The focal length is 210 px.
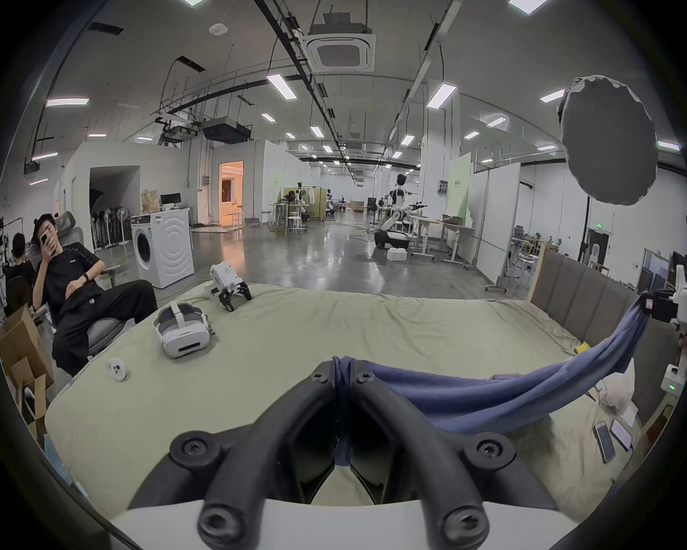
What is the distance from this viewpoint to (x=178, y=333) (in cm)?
46.6

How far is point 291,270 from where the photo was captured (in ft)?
8.884

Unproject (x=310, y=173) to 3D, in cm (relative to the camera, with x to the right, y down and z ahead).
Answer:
(-116.7, -353.5, 662.8)

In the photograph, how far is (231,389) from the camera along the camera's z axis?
1.367 ft

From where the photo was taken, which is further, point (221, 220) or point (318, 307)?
point (221, 220)

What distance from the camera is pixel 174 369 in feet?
1.378

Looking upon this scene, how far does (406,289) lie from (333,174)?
223.96 inches

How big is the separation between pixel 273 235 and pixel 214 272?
4.460 metres

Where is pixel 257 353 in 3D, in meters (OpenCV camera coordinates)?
(-0.256, 0.236, 0.557)

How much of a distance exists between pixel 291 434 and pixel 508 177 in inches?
130.82

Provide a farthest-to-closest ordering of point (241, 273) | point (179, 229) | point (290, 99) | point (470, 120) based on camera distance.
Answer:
point (470, 120) → point (290, 99) → point (241, 273) → point (179, 229)

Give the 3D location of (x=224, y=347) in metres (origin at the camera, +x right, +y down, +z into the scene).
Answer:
(-0.372, 0.229, 0.554)

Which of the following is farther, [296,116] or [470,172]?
[296,116]

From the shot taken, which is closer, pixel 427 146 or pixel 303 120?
pixel 427 146

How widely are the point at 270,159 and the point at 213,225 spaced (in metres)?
2.921

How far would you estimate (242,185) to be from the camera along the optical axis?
6033 millimetres

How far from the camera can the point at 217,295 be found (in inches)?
33.88

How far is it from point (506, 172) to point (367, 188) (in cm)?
490.0

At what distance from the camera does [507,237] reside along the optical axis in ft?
7.115

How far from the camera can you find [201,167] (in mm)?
5317

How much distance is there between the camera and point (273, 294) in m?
0.940

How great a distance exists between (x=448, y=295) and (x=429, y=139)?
4.950 m

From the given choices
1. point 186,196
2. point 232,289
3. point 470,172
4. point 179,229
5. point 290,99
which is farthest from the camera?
point 186,196
